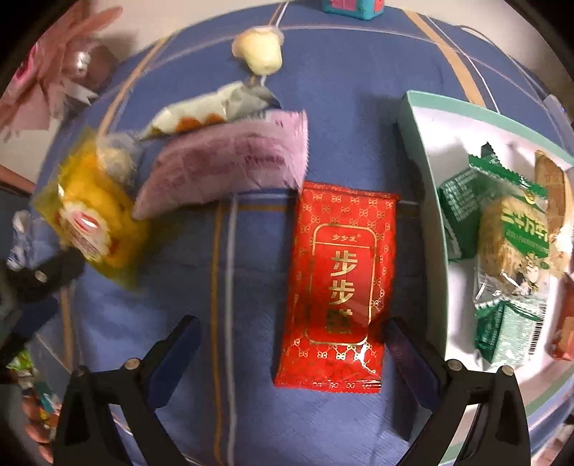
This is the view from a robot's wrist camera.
camera range to pixel (407, 353) - 7.7 cm.
pixel (417, 188)–pixel (202, 272) distance - 13.0 cm.
sensor-to-pixel (401, 283) distance - 10.3 cm.
farther item, pixel (171, 134) vs pixel (144, 156) - Pixel (144, 156).
pixel (202, 272) depth - 12.1 cm.
